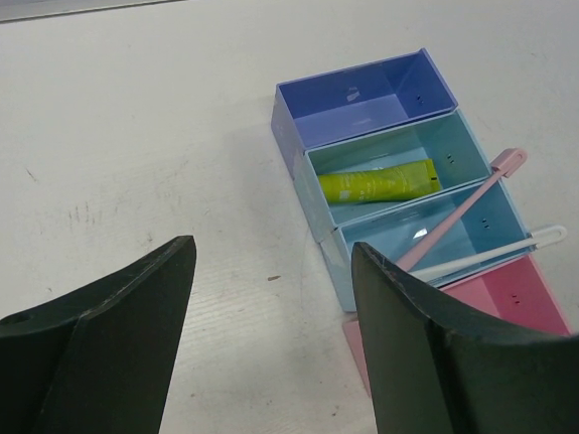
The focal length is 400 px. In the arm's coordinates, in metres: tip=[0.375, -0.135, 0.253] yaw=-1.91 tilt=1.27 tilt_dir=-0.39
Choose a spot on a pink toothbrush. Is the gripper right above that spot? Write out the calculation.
Pink toothbrush: at (459, 211)
Where the gripper would land: (243, 316)
Offset right in the image ~ 0.194 m
Offset up in the image ~ 0.092 m
Image right, in the arm's axes = (cos(yaw), sin(yaw)) = (cos(-1.91), sin(-1.91)) = (-0.333, -0.943)
Image up, in the arm's axes = (-sin(yaw), cos(yaw)) = (0.943, -0.333)
Move = offset right * image right + offset up * image up = 0.194 * (-0.333, -0.943) + 0.092 * (0.943, -0.333) = (0.022, -0.214) m
Target = tip + move = (0.375, -0.135) + (0.022, -0.214) = (0.397, -0.349) m
Length of the move = sqrt(0.022**2 + (-0.214)**2) = 0.215 m
Lined up (within 0.02 m)? 0.215 >= 0.02, so no
